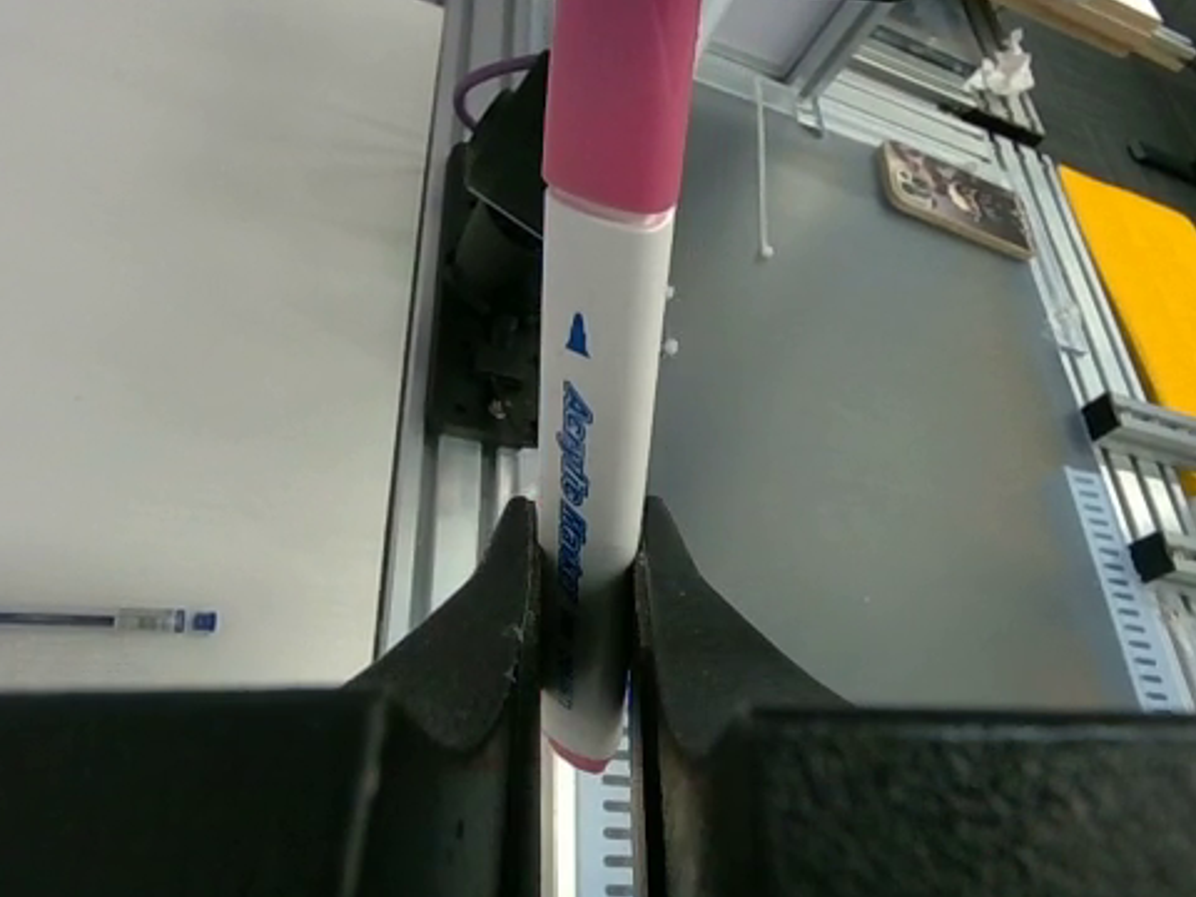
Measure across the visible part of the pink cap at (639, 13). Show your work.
Physical size ≈ 1.1 cm
Opposite edges: (557, 6), (699, 19)
Size in the image = sqrt((699 - 557)^2 + (19 - 6)^2) = 143 px
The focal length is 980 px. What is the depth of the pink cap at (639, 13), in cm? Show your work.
Depth = focal length * physical size / size in the image = 980 * 1.1 / 143 = 7.5 cm
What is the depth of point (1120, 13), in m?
1.02
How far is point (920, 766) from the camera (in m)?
0.03
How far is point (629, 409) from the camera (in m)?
0.10
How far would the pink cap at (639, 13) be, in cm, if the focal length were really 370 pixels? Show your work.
Depth = focal length * physical size / size in the image = 370 * 1.1 / 143 = 2.8 cm
